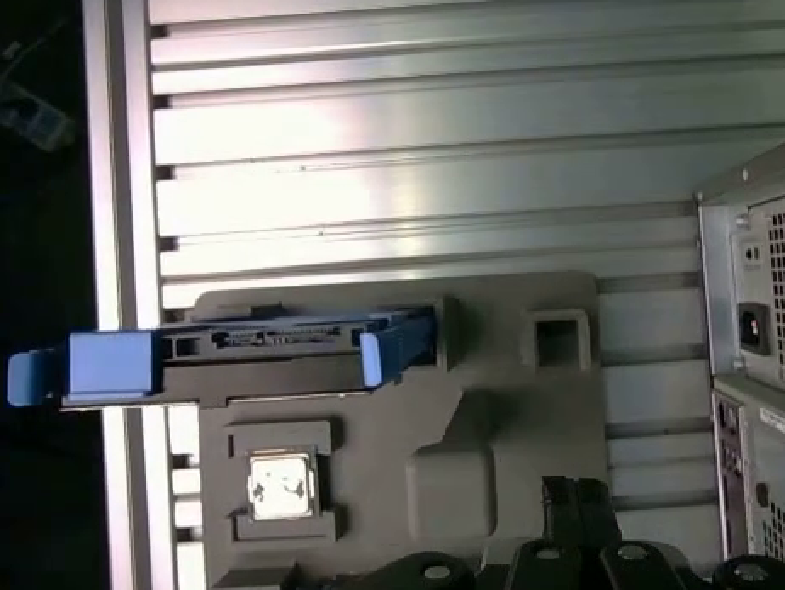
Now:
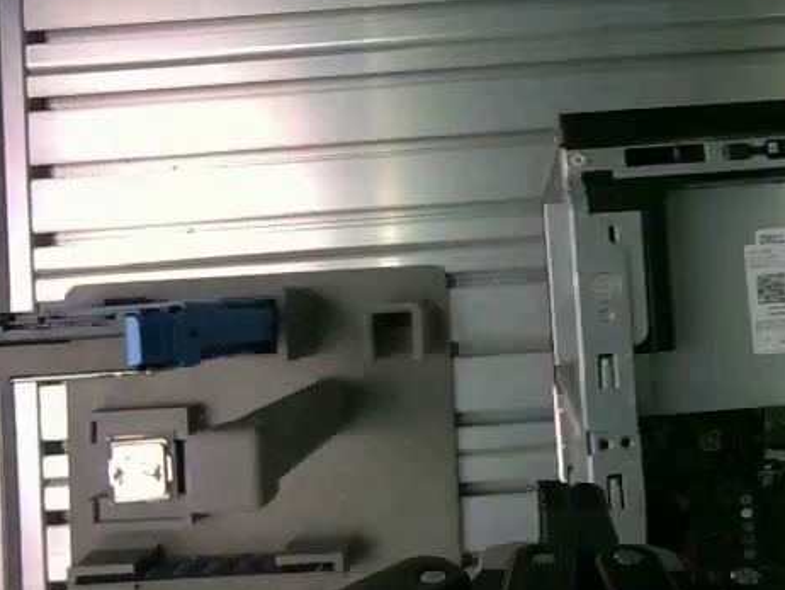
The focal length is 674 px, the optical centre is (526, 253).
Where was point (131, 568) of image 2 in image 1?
[278, 589]
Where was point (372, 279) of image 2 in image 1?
[523, 285]
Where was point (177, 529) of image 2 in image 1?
[318, 548]
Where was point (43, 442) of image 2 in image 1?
[171, 456]
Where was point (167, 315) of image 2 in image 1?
[384, 330]
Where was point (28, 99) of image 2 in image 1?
[152, 96]
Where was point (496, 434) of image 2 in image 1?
[648, 446]
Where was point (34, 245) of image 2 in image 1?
[160, 250]
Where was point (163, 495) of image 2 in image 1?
[306, 512]
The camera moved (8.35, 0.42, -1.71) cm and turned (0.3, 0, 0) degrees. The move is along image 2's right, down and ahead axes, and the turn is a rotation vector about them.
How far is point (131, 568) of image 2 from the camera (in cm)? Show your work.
Match in image 1: (278, 589)
Lens distortion: small
Corrected for the turn = (278, 589) rotated by (-0.3, 0, 0) degrees = (277, 593)
Shift in x = 277 − 131 = 146 px
Pixels from centre = 277 − 526 = -249 px
Depth = (focal length × move right − pixels from centre × move ahead) / shift = (674 × 8.35 − (-249) × (-1.71)) / 146 = (5627.9 − 425.79) / 146 = 5202.11 / 146 = 35.6 cm
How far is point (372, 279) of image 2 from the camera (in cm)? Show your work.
Match in image 1: (523, 285)
Lens distortion: small
Corrected for the turn = (523, 285) rotated by (-0.3, 0, 0) degrees = (523, 289)
Shift in x = 523 − 372 = 151 px
Pixels from centre = 523 − 526 = -3 px
Depth = (focal length × move right − pixels from centre × move ahead) / shift = (674 × 8.35 − (-3) × (-1.71)) / 151 = (5627.9 − 5.13) / 151 = 5622.77 / 151 = 37.2 cm
